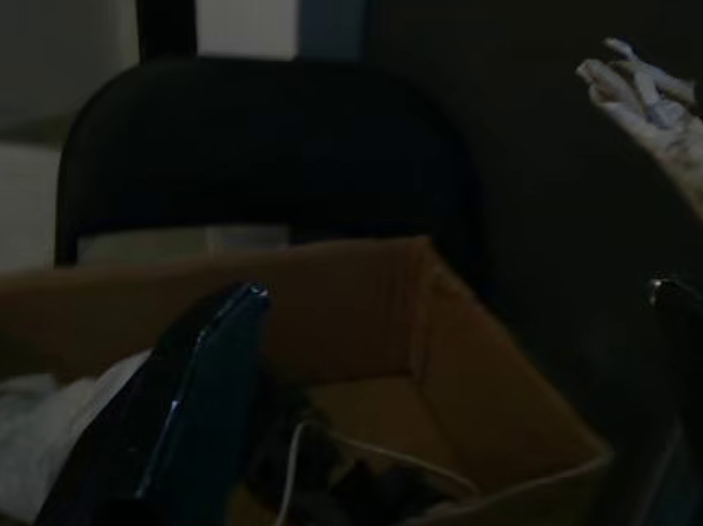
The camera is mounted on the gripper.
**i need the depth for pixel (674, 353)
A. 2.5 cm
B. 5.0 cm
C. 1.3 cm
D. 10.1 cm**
D.

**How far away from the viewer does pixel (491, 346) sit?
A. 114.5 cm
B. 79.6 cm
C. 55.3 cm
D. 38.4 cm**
C.

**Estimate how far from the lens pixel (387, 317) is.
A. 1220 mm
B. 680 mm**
B.

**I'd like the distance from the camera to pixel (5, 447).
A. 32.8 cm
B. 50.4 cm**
B.

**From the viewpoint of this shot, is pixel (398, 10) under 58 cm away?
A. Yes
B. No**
B.

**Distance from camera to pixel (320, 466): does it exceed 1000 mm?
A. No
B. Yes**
A.

